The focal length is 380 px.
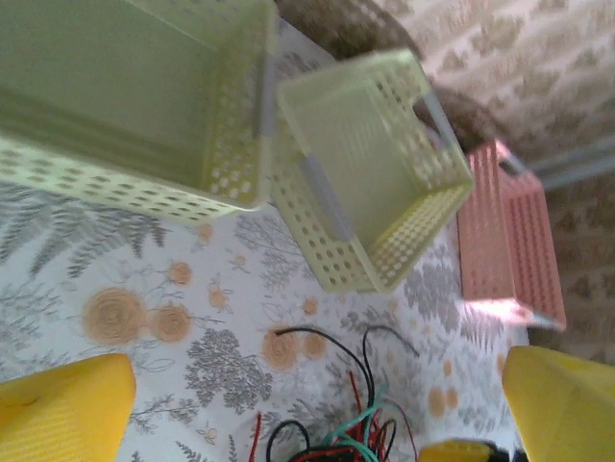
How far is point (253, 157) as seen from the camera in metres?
0.28

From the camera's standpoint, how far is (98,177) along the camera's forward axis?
224 millimetres

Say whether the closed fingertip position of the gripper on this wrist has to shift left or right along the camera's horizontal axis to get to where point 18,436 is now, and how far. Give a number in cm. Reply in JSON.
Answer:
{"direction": "left", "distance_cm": 5.0}

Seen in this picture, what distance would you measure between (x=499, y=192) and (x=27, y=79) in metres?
0.60

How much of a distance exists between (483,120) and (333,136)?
14.90 inches

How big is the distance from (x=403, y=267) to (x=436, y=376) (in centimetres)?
21.4

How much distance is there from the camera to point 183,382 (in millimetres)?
281

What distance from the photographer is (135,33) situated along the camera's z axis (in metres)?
0.32

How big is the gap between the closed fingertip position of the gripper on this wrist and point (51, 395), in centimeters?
5.6

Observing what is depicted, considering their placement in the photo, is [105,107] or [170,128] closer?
[105,107]

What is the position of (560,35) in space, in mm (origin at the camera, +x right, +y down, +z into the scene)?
(347, -272, 514)

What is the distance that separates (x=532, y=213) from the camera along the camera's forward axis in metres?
0.74

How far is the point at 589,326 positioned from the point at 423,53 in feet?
1.98

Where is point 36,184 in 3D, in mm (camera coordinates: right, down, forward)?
(-177, -30, 239)

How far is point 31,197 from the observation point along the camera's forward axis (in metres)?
0.24

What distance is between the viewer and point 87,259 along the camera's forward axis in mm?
259

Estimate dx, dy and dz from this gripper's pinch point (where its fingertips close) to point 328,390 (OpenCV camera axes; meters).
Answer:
(0.015, 0.123, 0.277)

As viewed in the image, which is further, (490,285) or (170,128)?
(490,285)

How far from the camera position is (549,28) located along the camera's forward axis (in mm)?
505

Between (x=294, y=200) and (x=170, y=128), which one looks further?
(x=294, y=200)

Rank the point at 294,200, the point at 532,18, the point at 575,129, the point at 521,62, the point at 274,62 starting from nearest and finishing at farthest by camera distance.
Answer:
1. the point at 274,62
2. the point at 294,200
3. the point at 532,18
4. the point at 521,62
5. the point at 575,129

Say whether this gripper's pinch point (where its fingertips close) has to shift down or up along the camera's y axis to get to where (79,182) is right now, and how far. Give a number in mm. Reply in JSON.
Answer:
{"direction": "up", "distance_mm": 65}

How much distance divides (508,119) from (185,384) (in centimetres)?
69.3

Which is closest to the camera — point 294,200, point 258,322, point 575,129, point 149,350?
point 149,350

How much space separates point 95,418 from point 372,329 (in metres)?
0.38

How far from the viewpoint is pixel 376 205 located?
1.619 ft

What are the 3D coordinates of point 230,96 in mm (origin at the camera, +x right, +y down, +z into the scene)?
(-72, -121, 335)
